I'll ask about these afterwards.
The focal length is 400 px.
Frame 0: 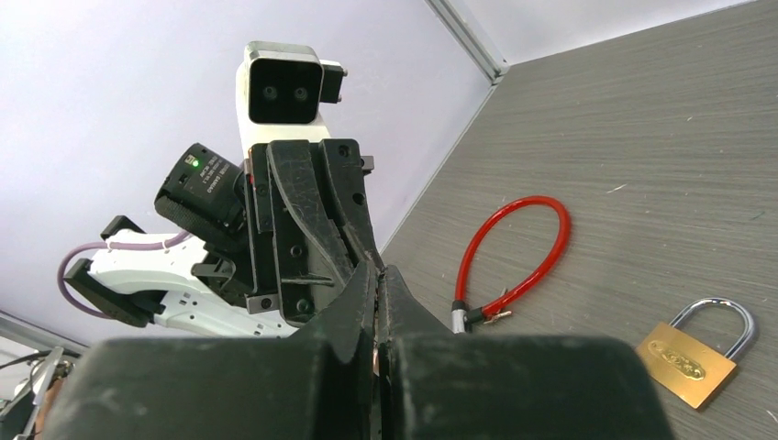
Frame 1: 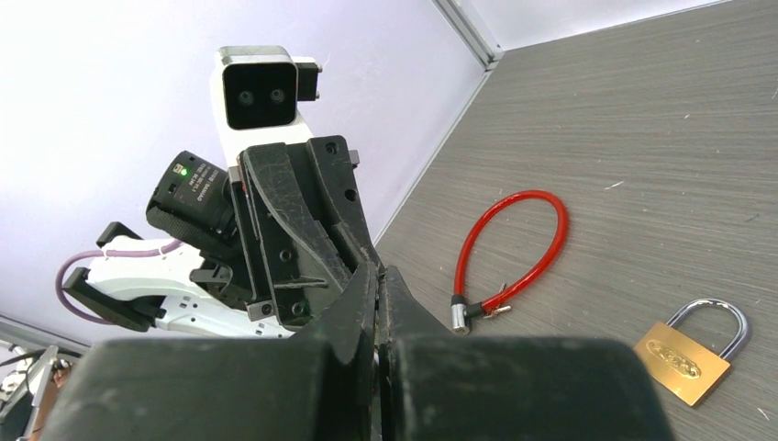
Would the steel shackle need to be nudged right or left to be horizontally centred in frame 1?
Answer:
Left.
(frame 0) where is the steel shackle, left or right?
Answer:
Right.
